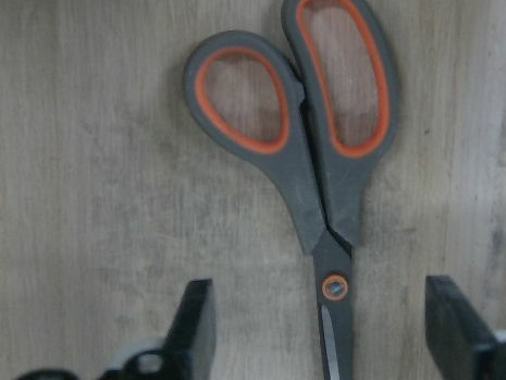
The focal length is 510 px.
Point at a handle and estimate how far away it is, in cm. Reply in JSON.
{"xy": [345, 167], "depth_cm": 19.5}
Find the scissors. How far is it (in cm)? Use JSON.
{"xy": [318, 172], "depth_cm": 19.6}
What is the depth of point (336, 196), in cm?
19.5
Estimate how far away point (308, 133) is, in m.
0.196
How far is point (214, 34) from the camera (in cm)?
18.6
